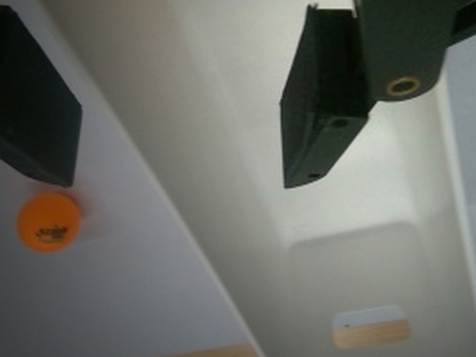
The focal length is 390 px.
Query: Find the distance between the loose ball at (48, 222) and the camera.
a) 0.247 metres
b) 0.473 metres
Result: a
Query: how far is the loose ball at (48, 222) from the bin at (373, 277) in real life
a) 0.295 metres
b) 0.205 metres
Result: b
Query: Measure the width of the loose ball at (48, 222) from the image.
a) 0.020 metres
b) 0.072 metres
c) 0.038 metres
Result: c
